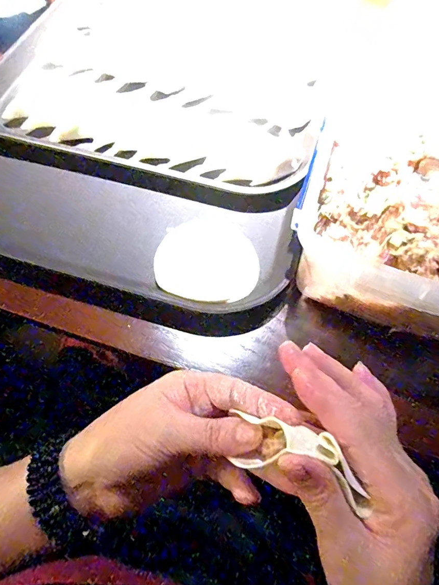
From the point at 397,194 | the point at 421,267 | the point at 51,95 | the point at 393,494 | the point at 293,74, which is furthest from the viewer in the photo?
the point at 293,74

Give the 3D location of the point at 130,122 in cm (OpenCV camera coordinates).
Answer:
(-9.7, -18.5, 40.1)

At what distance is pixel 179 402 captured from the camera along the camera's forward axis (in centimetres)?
23.3

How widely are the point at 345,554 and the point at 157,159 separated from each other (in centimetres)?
34.3

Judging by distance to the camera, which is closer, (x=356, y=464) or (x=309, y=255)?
(x=356, y=464)

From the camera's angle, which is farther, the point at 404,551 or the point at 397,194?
the point at 397,194

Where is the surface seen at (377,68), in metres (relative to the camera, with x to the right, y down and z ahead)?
(0.187, -0.266, 0.438)

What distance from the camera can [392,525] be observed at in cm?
18.5

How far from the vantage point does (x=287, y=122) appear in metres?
0.41

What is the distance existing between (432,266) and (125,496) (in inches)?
9.74

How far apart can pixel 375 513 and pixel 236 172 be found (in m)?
0.29

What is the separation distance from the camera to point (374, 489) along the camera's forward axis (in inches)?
7.33

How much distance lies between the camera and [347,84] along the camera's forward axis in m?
0.43

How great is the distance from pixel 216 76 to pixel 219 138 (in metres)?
0.11

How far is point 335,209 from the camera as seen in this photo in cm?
32.2

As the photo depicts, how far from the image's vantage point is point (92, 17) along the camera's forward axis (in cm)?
47.8

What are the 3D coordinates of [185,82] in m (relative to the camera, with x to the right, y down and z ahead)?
(-0.041, -0.248, 0.432)

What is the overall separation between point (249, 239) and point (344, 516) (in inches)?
8.81

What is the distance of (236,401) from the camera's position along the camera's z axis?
22.5 centimetres

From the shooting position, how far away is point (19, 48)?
436mm

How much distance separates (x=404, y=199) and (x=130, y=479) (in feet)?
0.92

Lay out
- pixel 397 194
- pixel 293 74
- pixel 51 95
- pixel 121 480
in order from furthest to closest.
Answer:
1. pixel 293 74
2. pixel 51 95
3. pixel 397 194
4. pixel 121 480

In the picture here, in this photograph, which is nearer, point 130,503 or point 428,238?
point 130,503
